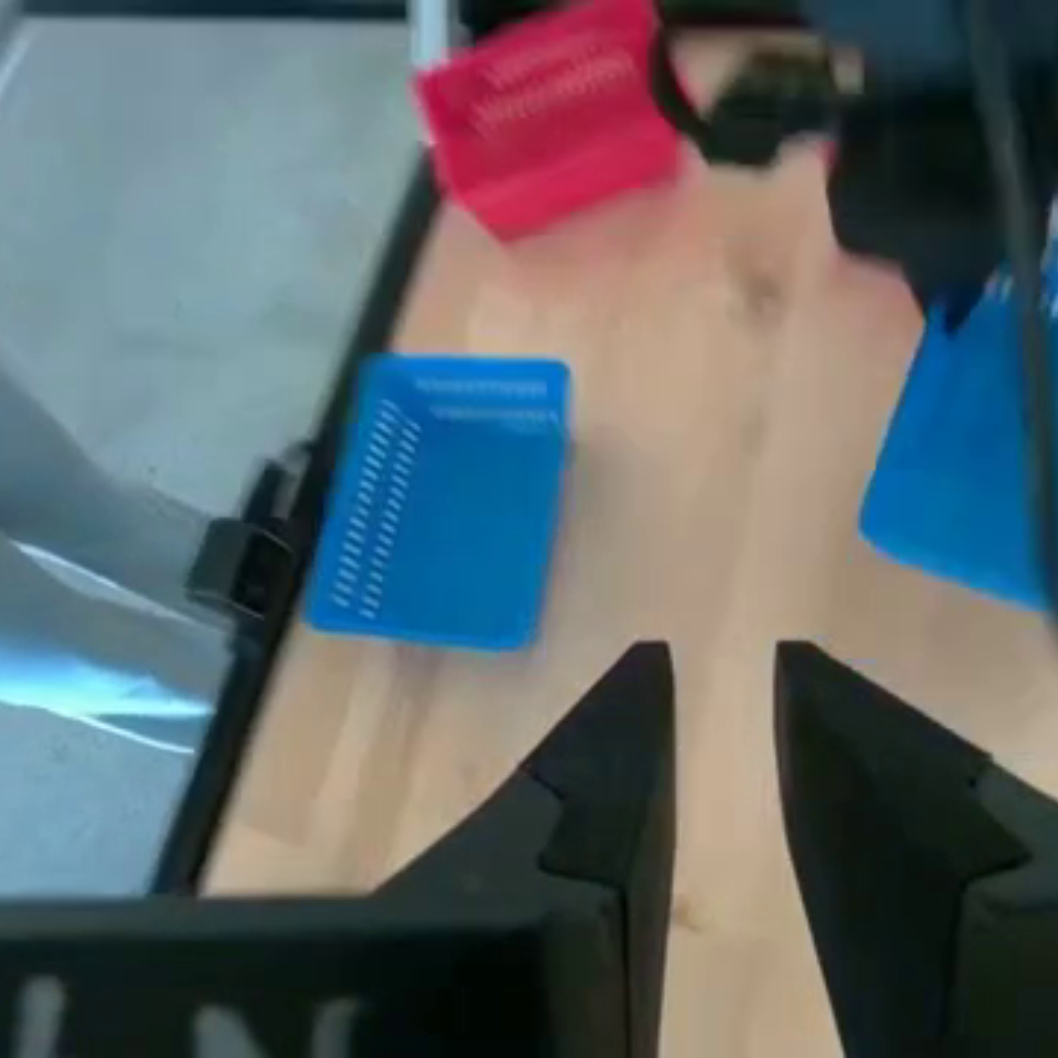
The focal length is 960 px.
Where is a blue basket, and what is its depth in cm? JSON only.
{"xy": [427, 574], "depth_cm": 52.5}
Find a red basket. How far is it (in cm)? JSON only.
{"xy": [512, 145], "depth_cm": 62.9}
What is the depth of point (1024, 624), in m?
0.46
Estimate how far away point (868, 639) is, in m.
0.47
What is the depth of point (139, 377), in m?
1.81
